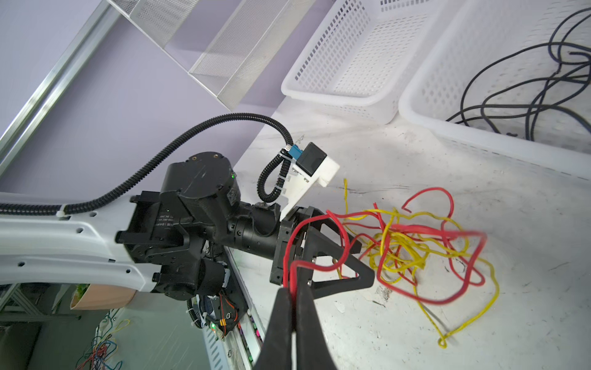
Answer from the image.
[request] For the point at (x=348, y=23) and the point at (x=521, y=115), how much farther from the camera is the first?
[reply] 0.242 m.
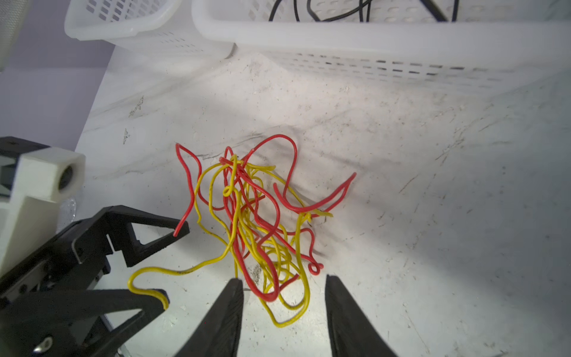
[request] For the point at (x=475, y=328) and the point at (x=44, y=323), how much farther from the camera is the first?
[reply] 0.027 m.
